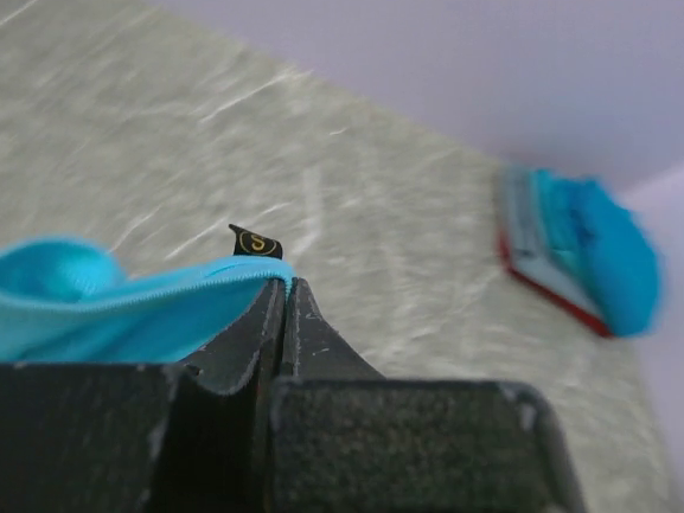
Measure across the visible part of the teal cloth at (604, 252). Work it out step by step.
Real size ≈ 27.2 cm
Opposite edges: (538, 170), (653, 313)
Size in the image = √((653 - 538)² + (313 - 170)²) = 184 px
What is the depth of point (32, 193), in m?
0.406
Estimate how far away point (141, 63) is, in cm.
52.6
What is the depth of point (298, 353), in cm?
8.6
